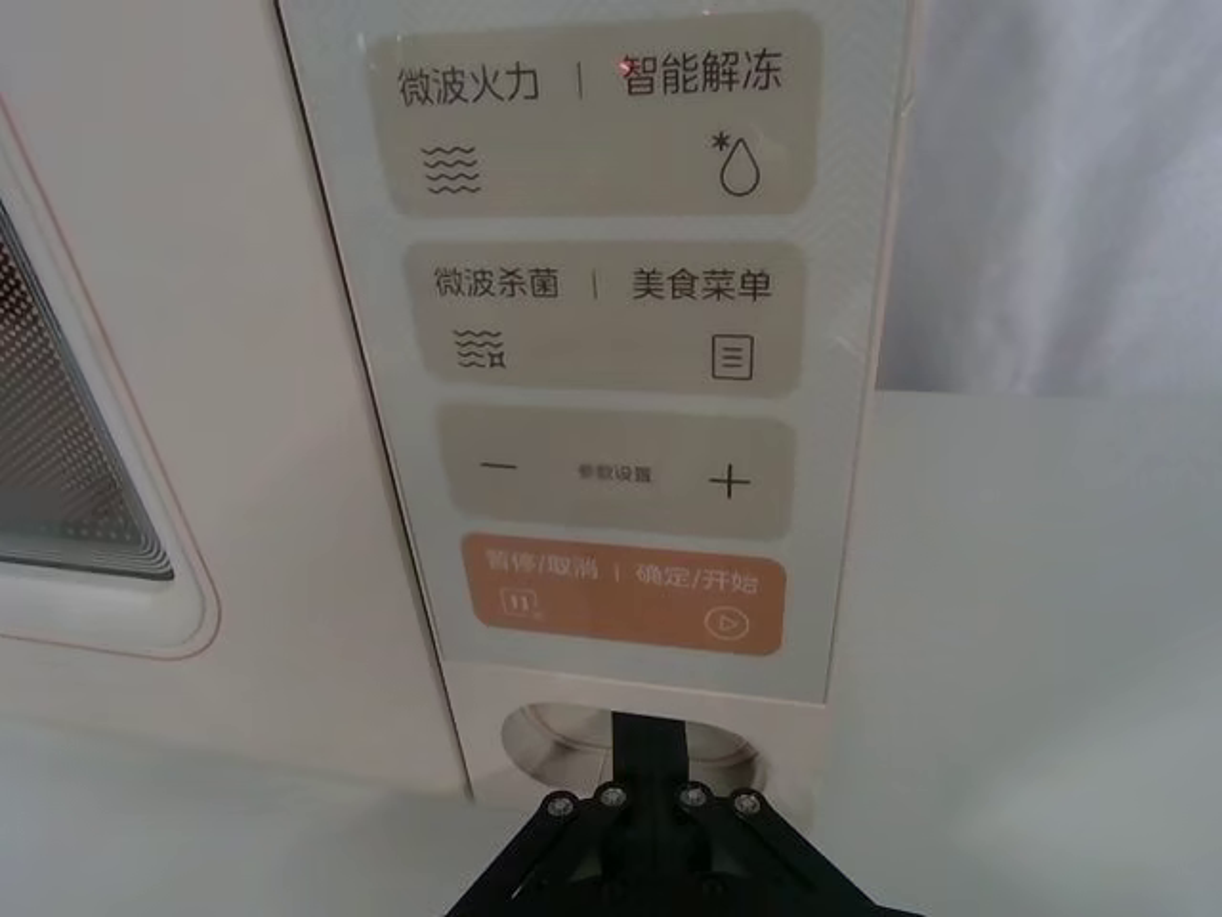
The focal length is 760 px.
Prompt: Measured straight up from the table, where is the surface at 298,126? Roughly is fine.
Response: Its height is 17 cm.

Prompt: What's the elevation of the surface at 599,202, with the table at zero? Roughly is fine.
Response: It's 16 cm up.

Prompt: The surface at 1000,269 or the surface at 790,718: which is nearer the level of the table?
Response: The surface at 1000,269 is lower.

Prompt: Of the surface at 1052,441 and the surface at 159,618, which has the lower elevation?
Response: The surface at 1052,441 is lower.

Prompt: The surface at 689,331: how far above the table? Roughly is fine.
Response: It's 14 cm up.

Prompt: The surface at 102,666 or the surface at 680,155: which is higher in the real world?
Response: It's the surface at 680,155.

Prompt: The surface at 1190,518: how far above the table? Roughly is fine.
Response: It's 0 cm up.

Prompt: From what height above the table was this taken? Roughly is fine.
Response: It's 18 cm up.

